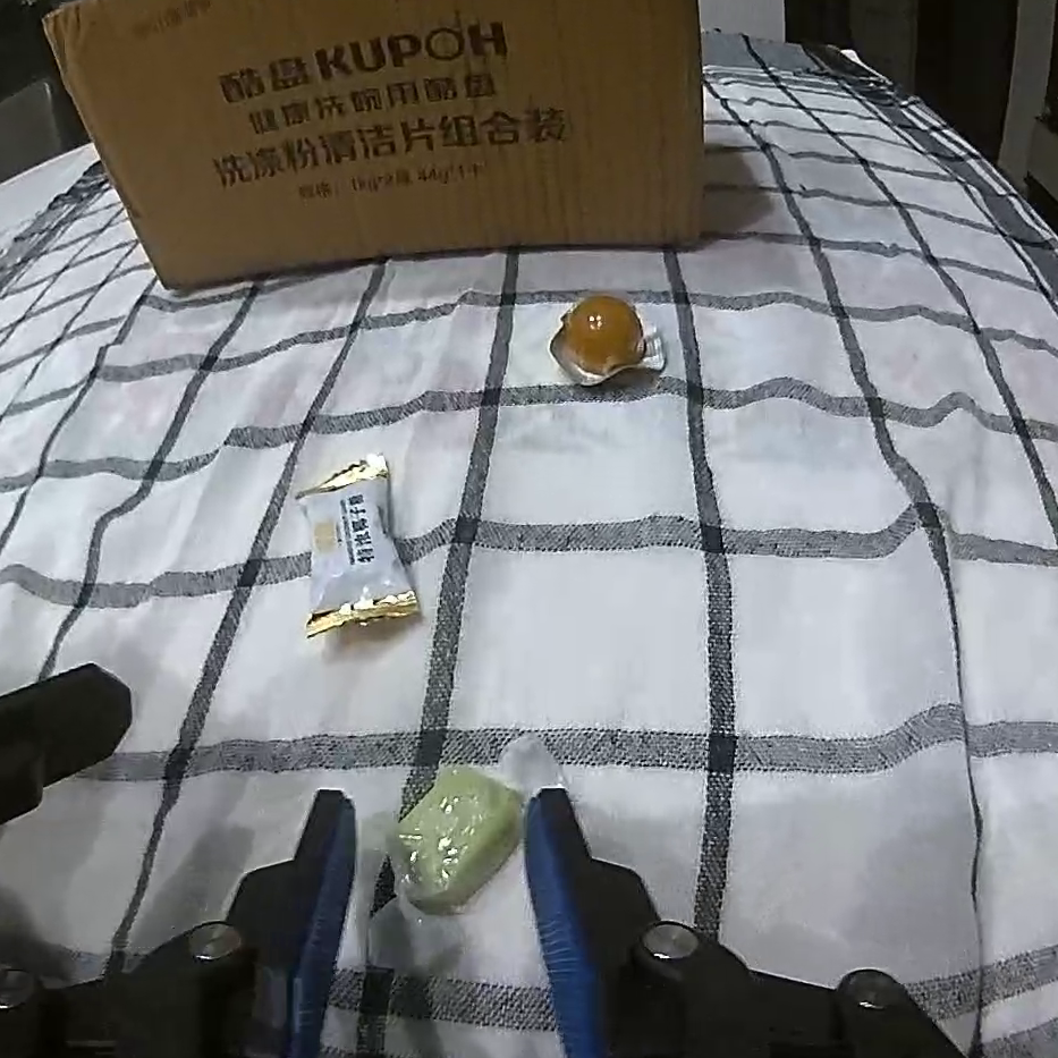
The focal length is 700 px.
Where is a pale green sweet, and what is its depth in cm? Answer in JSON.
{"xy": [457, 835], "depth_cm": 12.8}
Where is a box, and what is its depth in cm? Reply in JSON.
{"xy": [443, 62], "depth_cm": 17.7}
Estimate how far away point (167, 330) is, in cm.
26.7
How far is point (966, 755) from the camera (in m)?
0.115
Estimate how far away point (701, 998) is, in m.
0.067
